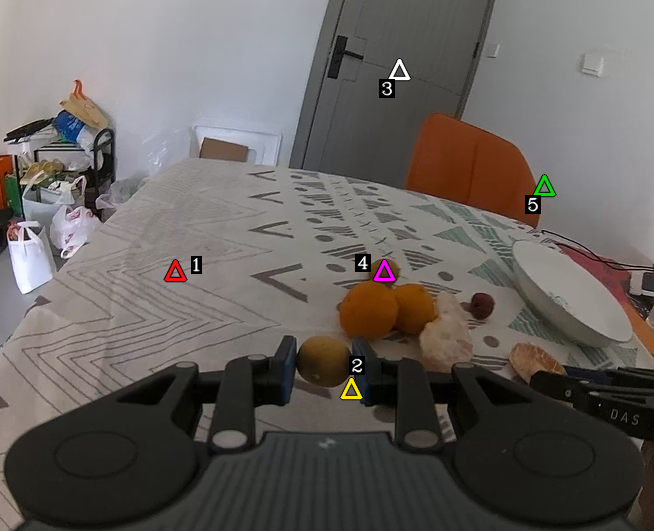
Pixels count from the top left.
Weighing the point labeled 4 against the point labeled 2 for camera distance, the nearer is the point labeled 2.
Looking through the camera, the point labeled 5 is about 1069mm away.
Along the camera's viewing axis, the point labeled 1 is 233mm out.
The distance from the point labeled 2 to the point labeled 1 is 156mm.
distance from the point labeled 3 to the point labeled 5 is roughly 941mm
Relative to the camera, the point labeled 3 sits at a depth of 1461mm.
